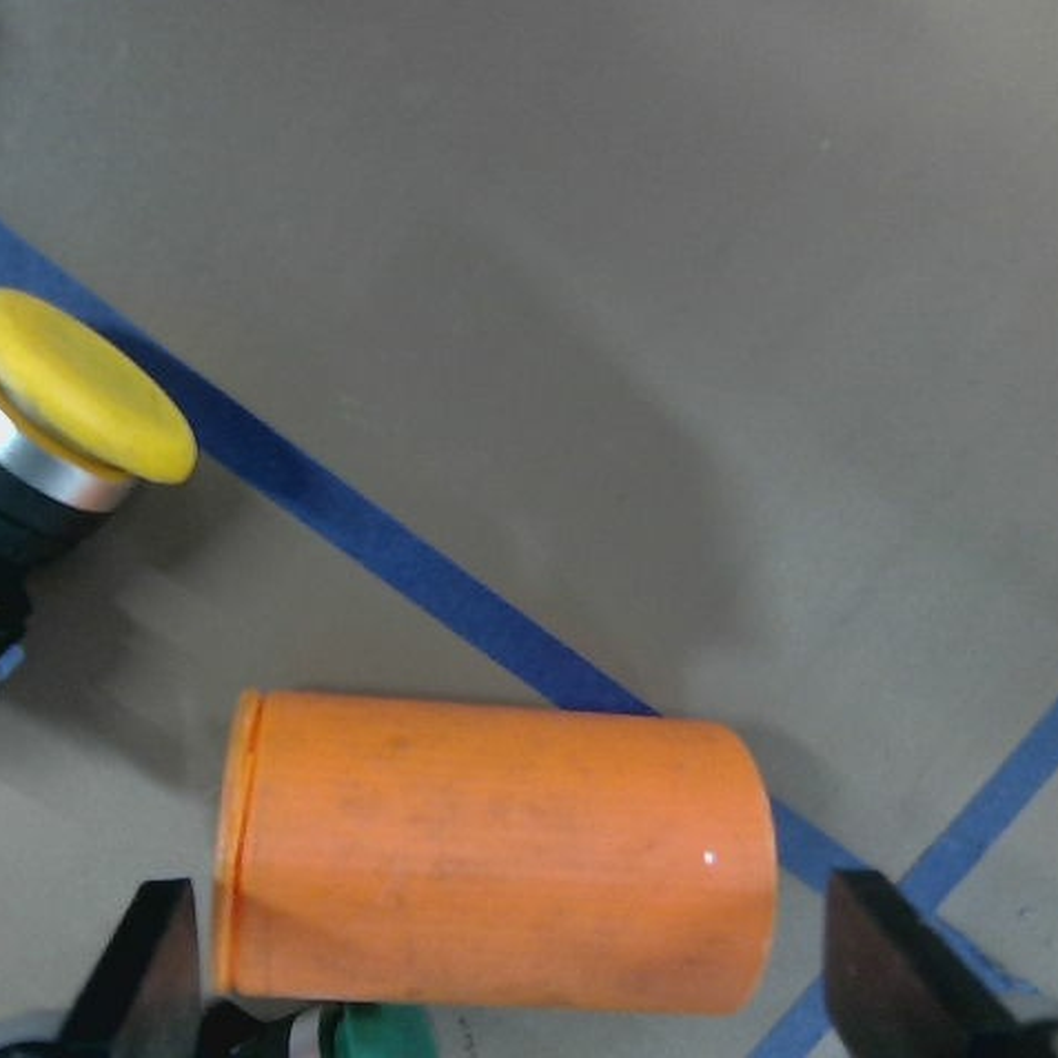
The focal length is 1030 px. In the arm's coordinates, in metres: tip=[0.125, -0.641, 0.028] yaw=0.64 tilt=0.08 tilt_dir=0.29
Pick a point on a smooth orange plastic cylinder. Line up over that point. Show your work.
Smooth orange plastic cylinder: pixel (420, 852)
Where the gripper would land: (502, 898)
Error right in the image ≈ -0.013 m
Error up in the image ≈ 0.014 m
Image right, in the arm's axes = (cos(yaw), sin(yaw)) = (cos(0.64), sin(0.64)) = (0.802, 0.597)
Image up, in the arm's axes = (-sin(yaw), cos(yaw)) = (-0.597, 0.802)
Move = error right × image right + error up × image up = -0.013 × (0.802, 0.597) + 0.014 × (-0.597, 0.802) = (-0.019, 0.003) m
Target = tip + move = (0.125, -0.641) + (-0.019, 0.003) = (0.106, -0.638) m
Distance to move = √((-0.019)² + 0.003²) = 0.019 m
Lined up before the move (within 0.02 m)? 0.019 < 0.02, so yes
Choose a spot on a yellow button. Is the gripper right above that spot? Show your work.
Yellow button: pixel (69, 380)
Where the gripper would land: (502, 898)
Error right in the image ≈ -0.060 m
Error up in the image ≈ 0.081 m
Image right, in the arm's axes = (cos(yaw), sin(yaw)) = (cos(0.64), sin(0.64)) = (0.802, 0.597)
Image up, in the arm's axes = (-sin(yaw), cos(yaw)) = (-0.597, 0.802)
Move = error right × image right + error up × image up = -0.060 × (0.802, 0.597) + 0.081 × (-0.597, 0.802) = (-0.096, 0.029) m
Target = tip + move = (0.125, -0.641) + (-0.096, 0.029) = (0.029, -0.612) m
Distance to move = √((-0.096)² + 0.029²) = 0.100 m
Lined up (within 0.02 m)? 0.100 ≥ 0.02, so no
